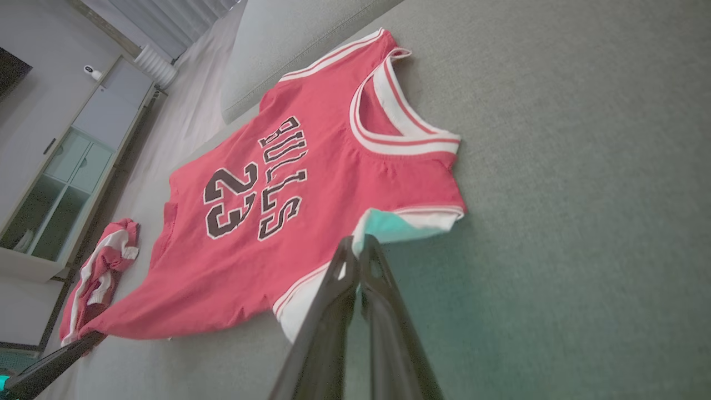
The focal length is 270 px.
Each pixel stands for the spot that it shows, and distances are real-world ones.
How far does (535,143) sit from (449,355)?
0.157 metres

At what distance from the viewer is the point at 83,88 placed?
7.677ft

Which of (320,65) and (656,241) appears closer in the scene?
(656,241)

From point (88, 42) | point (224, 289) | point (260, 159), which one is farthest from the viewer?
point (88, 42)

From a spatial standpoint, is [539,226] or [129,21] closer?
[539,226]

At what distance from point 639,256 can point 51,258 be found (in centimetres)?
256.6

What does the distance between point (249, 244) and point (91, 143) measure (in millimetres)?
2622

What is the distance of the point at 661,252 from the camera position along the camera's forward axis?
13.8 centimetres

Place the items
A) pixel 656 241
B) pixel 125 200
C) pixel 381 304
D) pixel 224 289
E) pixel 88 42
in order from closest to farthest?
pixel 381 304
pixel 656 241
pixel 224 289
pixel 125 200
pixel 88 42

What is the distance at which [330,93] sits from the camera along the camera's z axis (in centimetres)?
31.7

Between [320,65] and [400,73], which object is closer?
[400,73]

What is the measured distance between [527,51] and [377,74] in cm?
12.6

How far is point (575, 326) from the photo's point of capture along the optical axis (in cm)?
15.0

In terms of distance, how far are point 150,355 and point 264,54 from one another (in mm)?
636

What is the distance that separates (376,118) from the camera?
26.1 cm

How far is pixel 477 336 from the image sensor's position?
0.174 meters

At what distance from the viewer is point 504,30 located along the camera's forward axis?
24.0 cm

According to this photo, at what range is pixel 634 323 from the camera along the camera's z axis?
0.136m

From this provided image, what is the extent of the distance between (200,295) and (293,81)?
28.2cm

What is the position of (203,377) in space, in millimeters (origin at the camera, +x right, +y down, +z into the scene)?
(-164, 167, 289)

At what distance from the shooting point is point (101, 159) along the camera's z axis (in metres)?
2.028

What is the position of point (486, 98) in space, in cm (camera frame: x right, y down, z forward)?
(10.6, -10.1, 22.1)

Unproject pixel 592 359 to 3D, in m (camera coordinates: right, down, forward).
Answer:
(0.128, 0.074, 0.142)
